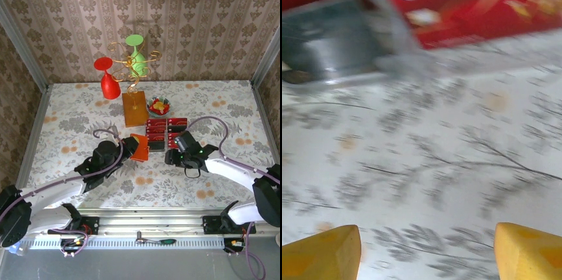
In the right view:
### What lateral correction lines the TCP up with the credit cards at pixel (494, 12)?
Right 1.2 inches.

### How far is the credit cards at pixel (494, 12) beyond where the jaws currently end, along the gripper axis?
2.1 inches.

